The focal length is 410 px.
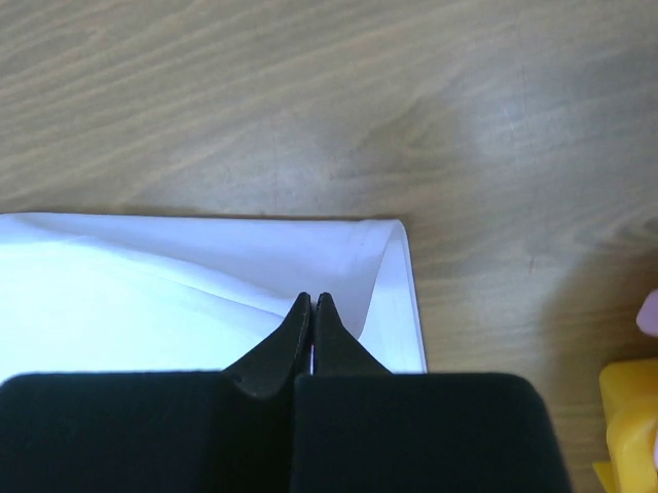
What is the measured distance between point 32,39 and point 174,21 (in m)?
0.092

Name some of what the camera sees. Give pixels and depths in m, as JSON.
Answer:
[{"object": "cloth", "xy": [154, 277], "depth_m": 0.247}]

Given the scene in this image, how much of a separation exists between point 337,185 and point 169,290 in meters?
0.124

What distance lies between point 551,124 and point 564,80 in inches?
0.74

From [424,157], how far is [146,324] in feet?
0.648

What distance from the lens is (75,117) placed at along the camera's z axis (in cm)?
23.4

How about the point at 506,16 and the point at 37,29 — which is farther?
the point at 37,29

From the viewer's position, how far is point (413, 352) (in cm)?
21.8

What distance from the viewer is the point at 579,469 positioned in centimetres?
21.3

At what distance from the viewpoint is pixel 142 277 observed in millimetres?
249

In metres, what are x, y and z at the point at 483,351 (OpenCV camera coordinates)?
(0.079, 0.054, 0.210)

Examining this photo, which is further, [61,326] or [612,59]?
[61,326]

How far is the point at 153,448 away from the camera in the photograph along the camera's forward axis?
0.101 ft

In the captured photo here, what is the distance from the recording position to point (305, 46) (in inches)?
7.67

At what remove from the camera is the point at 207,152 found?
0.220 m

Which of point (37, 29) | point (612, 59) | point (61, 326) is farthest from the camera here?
point (61, 326)

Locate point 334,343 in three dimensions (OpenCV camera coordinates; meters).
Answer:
(0.001, 0.023, 0.096)

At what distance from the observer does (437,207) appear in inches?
7.82
